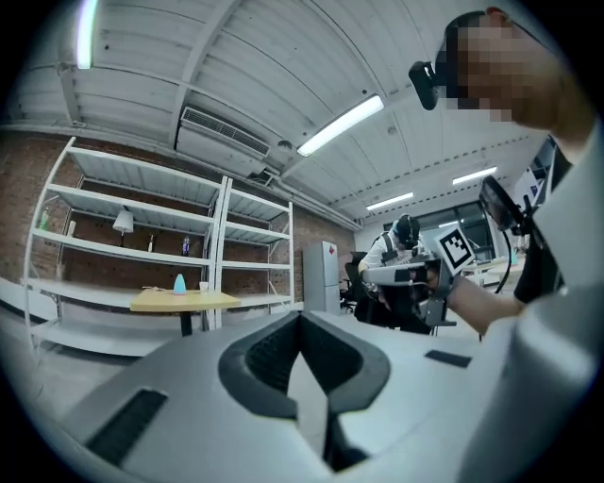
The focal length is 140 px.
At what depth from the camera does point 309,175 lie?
9.263 ft

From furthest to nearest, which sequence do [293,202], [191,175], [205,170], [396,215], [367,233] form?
[367,233]
[396,215]
[293,202]
[205,170]
[191,175]

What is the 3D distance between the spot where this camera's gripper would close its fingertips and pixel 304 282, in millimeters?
2802

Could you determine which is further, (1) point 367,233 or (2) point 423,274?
(1) point 367,233

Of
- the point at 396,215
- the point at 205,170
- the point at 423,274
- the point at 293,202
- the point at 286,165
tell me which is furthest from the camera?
the point at 396,215

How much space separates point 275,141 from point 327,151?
2.884ft

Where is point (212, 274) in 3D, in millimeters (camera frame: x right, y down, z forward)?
(-838, 321, 1191)

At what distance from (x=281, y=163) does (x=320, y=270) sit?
2109 mm

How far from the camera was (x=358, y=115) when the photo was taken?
1203 millimetres

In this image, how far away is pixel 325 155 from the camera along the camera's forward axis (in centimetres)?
226.3

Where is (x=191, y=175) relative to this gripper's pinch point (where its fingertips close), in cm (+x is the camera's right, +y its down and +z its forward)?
(-114.8, -72.3, 105.9)

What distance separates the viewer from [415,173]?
8.035 ft

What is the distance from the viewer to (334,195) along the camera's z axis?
11.827 ft

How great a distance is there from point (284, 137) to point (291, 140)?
12.6cm

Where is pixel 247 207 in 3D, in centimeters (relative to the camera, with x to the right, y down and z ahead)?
(-77.3, -48.3, 192.1)

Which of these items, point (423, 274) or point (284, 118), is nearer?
point (423, 274)

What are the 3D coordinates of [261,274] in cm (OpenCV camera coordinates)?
(-66.4, 54.9, 226.7)

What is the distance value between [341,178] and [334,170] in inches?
13.14

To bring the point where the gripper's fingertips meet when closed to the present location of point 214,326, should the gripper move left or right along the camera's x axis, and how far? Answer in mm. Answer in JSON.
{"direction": "left", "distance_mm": 823}

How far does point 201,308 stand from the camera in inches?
23.75

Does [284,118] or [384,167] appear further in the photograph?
[384,167]

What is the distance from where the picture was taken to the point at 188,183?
1.260 meters

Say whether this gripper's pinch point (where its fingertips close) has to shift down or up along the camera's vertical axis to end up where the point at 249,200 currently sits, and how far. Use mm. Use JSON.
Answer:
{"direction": "up", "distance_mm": 583}

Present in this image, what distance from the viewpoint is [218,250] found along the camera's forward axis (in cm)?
128.0

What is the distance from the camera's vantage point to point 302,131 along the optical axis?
1788mm

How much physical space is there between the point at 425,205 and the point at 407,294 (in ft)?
17.303

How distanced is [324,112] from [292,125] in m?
0.480
